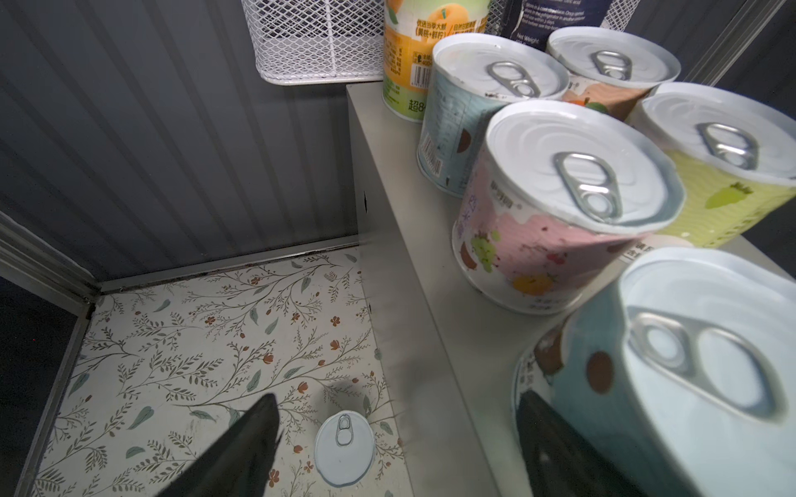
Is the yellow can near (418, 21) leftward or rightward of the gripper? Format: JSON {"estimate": "right"}
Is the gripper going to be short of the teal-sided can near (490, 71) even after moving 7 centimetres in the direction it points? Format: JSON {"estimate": true}
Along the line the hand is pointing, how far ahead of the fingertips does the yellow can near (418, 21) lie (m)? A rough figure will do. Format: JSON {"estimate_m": 0.16}
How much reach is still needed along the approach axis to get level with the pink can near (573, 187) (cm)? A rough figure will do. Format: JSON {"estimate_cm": 4}
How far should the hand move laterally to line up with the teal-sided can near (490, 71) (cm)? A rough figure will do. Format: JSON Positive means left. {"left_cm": -5}
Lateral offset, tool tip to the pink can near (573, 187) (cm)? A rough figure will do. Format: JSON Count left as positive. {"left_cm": -6}
